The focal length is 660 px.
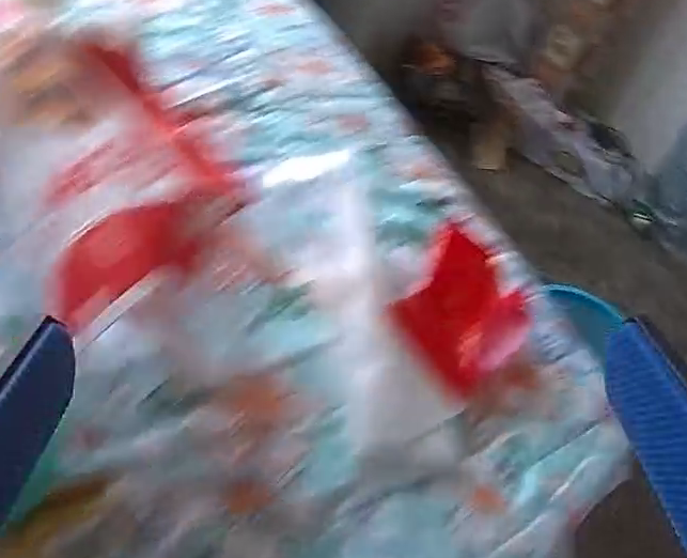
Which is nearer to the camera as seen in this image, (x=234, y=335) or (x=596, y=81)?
(x=234, y=335)

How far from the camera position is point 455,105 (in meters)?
1.435

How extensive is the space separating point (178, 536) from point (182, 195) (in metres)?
0.145

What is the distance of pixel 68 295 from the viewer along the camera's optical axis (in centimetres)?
20.7

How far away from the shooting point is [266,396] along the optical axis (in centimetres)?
32.6

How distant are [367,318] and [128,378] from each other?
0.409ft

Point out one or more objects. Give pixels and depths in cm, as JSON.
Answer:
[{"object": "red bag", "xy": [129, 175], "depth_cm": 22.6}, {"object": "red wrapper", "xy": [461, 304], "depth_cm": 39.4}]

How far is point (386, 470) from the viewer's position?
12.69 inches

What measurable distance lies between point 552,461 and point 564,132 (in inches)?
50.92

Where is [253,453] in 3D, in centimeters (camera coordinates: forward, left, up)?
(30.2, 4.1, -8.4)

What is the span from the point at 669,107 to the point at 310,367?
1.630 metres

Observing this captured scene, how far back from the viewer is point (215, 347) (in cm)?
33.2

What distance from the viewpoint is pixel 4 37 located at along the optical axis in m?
0.238

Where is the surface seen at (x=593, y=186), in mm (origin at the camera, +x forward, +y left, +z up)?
(1509, -608, 207)

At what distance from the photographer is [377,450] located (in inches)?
12.56

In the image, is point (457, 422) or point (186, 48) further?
point (186, 48)

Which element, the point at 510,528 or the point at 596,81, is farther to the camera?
the point at 596,81

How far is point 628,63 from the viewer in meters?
1.632
